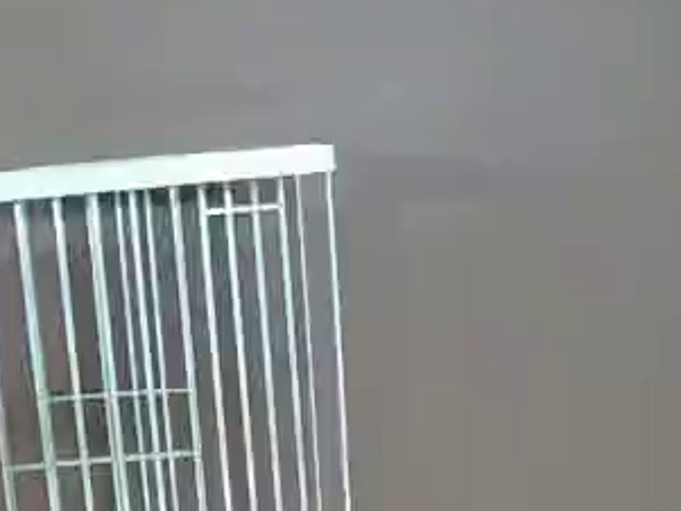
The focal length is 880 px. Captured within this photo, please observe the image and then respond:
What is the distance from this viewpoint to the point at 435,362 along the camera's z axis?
62.1 cm

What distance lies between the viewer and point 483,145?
23.96 inches

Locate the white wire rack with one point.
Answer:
(159,451)

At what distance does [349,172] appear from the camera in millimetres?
596

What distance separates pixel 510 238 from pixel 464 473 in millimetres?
170

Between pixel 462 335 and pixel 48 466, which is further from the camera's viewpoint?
pixel 462 335

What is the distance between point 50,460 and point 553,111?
1.310ft

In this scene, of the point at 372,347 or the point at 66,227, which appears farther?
the point at 372,347

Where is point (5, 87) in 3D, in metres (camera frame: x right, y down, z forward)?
(-0.217, -0.110, 0.552)

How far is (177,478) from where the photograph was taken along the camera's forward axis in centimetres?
59.9

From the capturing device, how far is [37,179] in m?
0.389

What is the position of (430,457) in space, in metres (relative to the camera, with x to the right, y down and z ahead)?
(0.063, 0.144, 0.628)

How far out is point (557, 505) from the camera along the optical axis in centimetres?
64.8

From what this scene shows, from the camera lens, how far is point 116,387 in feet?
1.900

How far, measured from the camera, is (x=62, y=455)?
58.2 cm

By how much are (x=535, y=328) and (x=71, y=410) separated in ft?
1.072

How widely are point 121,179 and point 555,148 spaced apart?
333 mm

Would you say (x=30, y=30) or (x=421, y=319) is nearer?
(x=30, y=30)
